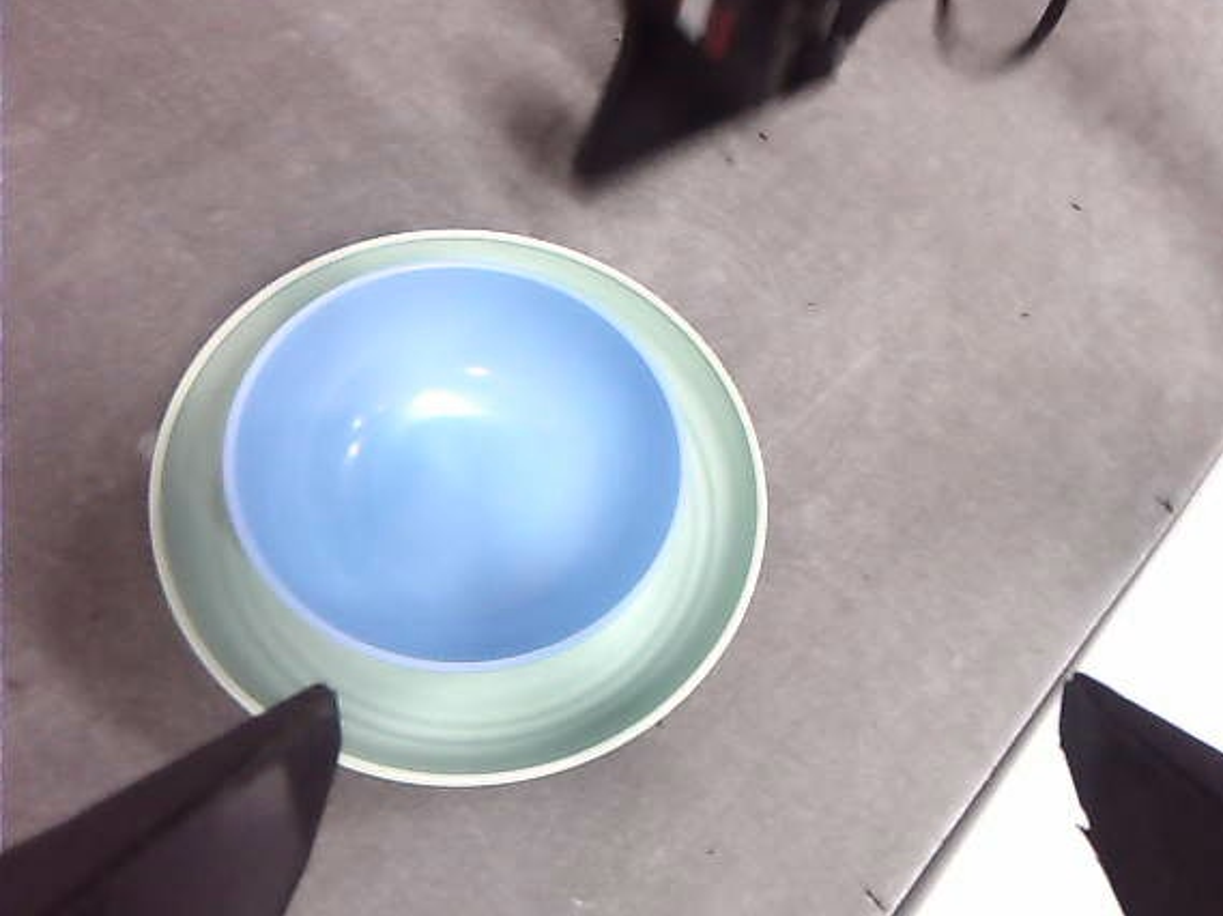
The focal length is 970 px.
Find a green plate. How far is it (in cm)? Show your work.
Pixel: (527, 719)
Edges: (151, 507), (764, 507)
Apparent span = 764 − 151 = 613 px
Actual span ≈ 20.0 cm
Depth = focal length × actual span / apparent span = 970 × 20.0 / 613 = 31.6 cm
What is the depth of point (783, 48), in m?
0.35
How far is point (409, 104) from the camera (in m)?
0.41
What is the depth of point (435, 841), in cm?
30.7
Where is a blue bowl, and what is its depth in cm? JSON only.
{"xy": [452, 439], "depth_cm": 35.6}
